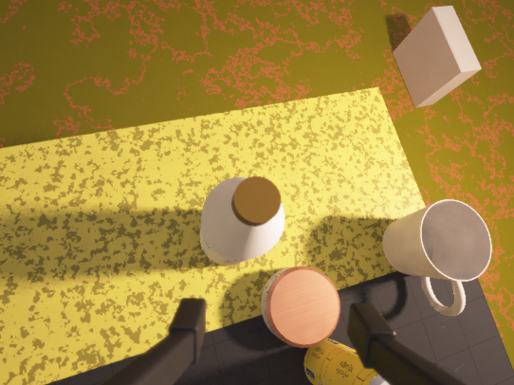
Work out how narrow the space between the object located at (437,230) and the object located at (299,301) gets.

9.1 cm.

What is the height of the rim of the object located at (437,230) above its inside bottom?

7.7 cm.

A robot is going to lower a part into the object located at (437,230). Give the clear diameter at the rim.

8.7 cm.

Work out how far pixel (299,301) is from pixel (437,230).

21.7 cm.

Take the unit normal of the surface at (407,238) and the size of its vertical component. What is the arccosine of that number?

85 degrees.

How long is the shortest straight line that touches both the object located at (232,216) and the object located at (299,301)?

3.6 cm.

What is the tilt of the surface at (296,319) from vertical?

90 degrees.

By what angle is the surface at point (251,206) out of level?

0 degrees.

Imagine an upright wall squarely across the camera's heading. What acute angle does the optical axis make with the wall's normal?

71 degrees.

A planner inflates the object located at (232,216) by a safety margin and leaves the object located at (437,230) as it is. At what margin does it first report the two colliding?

16.3 cm.

